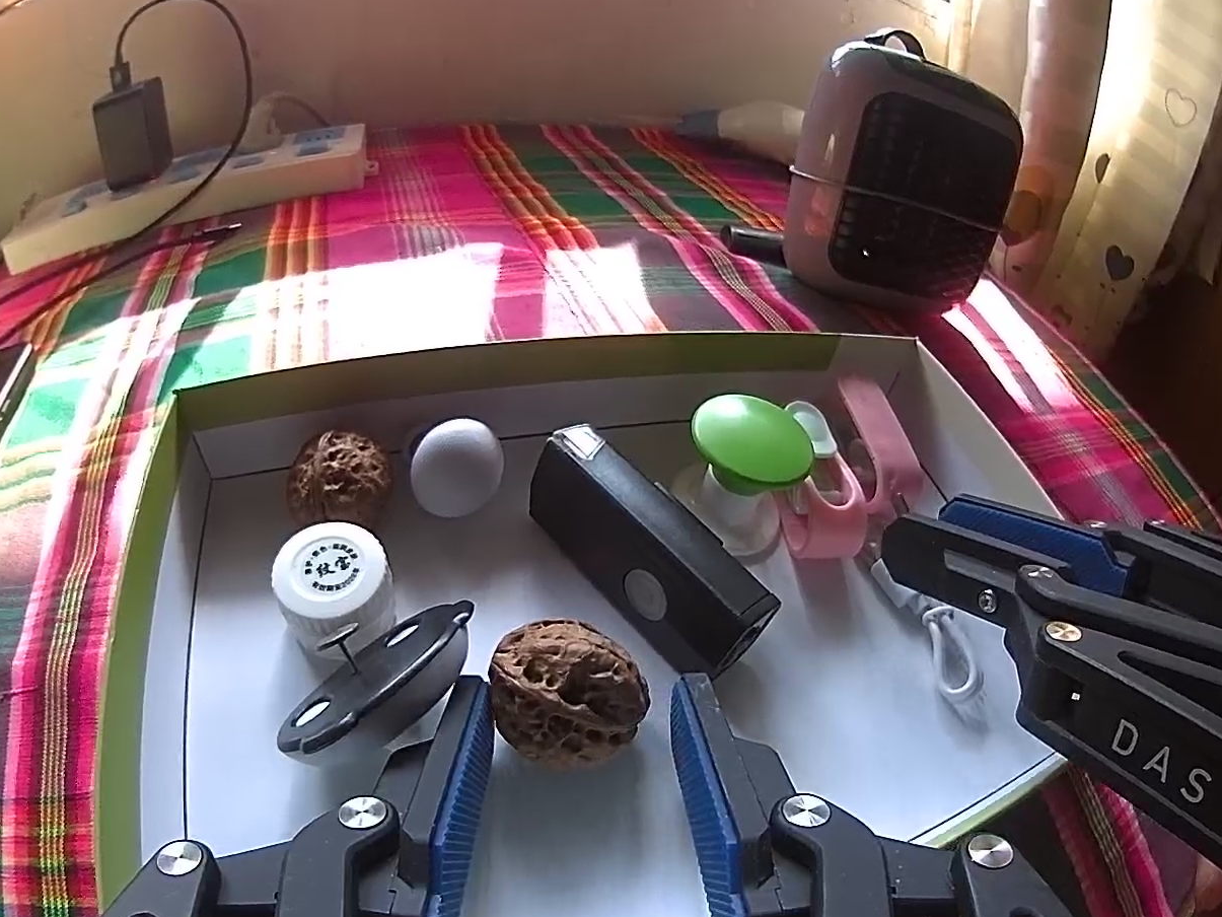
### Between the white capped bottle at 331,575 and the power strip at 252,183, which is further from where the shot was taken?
the power strip

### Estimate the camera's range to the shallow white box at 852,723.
14.1 centimeters

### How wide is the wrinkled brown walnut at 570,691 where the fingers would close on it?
2.9 centimeters

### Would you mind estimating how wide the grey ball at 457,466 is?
2.4 centimeters

